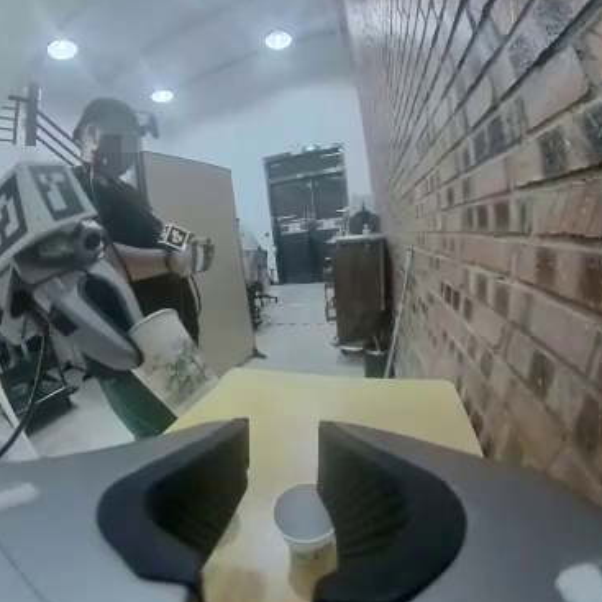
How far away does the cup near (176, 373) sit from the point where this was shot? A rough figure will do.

21 centimeters

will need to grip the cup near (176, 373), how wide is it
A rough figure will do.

6 centimeters

